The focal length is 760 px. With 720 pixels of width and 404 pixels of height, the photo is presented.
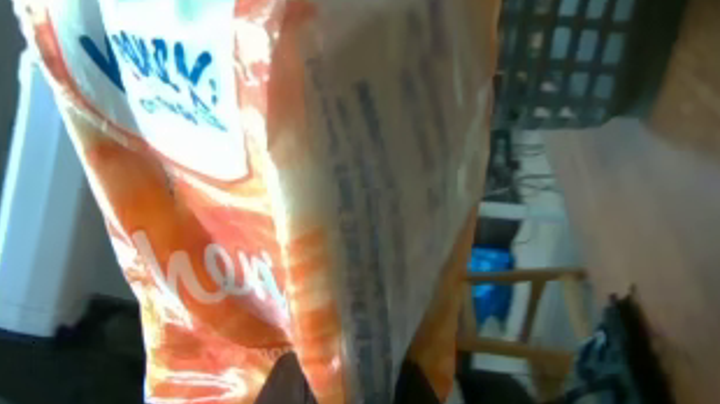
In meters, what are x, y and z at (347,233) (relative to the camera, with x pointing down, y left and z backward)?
(0.003, 0.001, -0.075)

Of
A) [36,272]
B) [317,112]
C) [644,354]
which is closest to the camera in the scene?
[317,112]

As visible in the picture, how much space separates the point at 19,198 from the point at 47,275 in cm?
5.0

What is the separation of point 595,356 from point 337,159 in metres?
0.611

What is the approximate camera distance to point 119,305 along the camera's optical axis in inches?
20.75

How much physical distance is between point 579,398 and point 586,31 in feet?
0.975

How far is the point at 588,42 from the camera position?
1.976ft

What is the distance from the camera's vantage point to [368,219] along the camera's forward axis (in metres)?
0.077

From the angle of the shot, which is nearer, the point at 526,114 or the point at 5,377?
the point at 5,377

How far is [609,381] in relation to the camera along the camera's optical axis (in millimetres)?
601

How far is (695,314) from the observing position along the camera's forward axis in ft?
1.776

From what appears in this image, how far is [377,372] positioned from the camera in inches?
3.22

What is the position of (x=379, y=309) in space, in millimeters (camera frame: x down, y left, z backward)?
(11, -2, -81)

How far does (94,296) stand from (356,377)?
459 millimetres

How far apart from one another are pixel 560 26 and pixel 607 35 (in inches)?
1.63

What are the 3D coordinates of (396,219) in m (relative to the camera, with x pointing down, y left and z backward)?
(0.002, -0.004, -0.079)

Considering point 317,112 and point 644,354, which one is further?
point 644,354

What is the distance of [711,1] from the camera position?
0.547 m

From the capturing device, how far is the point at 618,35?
0.601m

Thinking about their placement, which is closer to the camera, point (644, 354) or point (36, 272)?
point (36, 272)

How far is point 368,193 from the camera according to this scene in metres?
0.076

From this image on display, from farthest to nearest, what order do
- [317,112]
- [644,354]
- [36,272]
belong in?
[644,354]
[36,272]
[317,112]

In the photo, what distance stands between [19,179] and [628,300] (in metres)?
0.474
